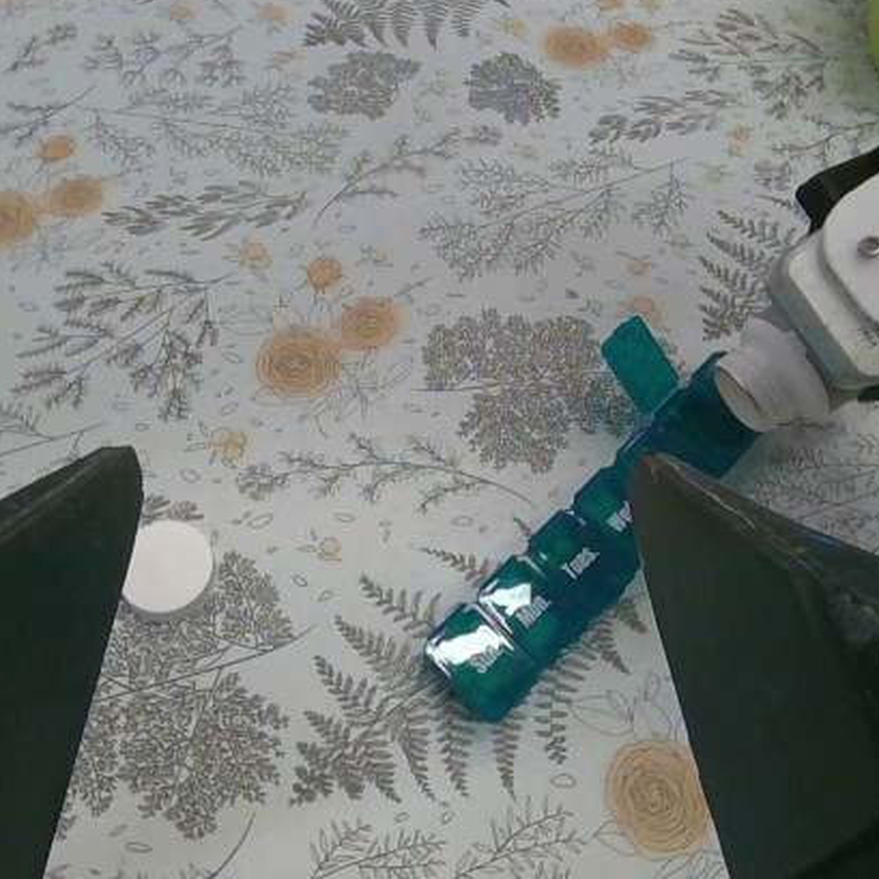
Would moving the gripper 0.2 meters in its pointing direction leave it still before the white bottle cap at <168, 579>? Write 1 for yes and 0 for no.
0
sideways move needed to align with the white bottle cap at <168, 579>? [meters]
0.090 meters to the left
